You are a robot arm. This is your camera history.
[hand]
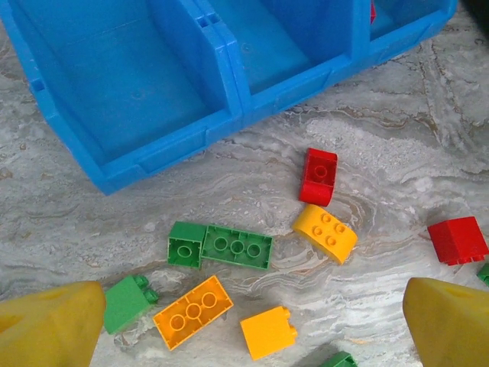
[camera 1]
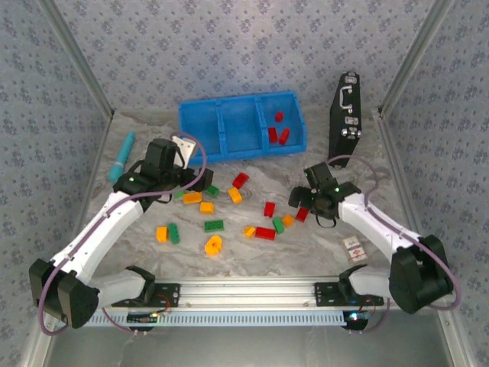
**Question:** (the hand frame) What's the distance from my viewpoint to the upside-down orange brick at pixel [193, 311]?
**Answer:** 263 mm.

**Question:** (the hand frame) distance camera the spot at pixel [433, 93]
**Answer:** 390 mm.

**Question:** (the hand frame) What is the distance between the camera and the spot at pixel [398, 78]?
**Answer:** 396 mm.

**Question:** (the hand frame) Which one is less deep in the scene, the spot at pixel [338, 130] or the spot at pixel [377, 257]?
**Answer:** The spot at pixel [377, 257].

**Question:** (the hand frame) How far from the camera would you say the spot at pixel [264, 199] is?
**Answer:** 324 mm.

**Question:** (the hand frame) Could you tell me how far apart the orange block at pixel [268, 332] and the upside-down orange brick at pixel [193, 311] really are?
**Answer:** 68 mm.

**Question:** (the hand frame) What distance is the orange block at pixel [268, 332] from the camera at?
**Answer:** 249 mm.

